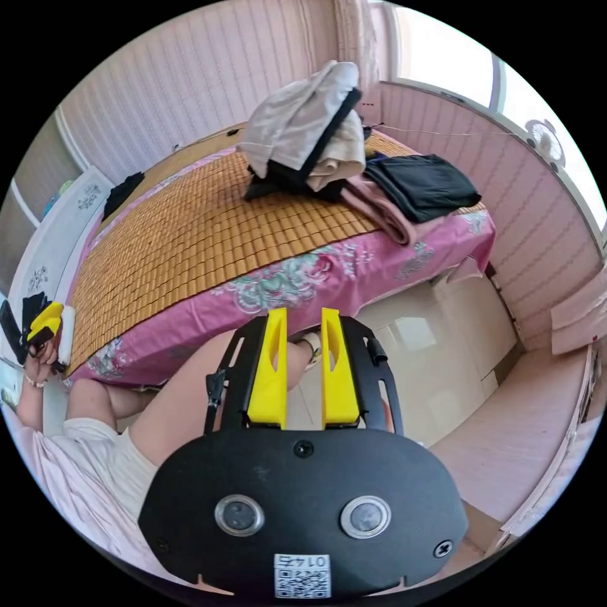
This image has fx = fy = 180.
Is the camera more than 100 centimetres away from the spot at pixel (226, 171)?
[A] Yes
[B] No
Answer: B
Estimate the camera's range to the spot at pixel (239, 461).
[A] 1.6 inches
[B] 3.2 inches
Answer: A
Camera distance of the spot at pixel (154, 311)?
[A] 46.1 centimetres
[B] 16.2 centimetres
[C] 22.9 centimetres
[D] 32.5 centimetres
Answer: D
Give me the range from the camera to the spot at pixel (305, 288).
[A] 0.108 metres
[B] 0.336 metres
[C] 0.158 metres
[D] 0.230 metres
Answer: B
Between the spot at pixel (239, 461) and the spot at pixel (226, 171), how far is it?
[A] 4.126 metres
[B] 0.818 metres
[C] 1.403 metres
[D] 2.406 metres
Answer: B
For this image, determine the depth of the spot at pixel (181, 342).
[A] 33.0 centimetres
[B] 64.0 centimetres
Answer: A
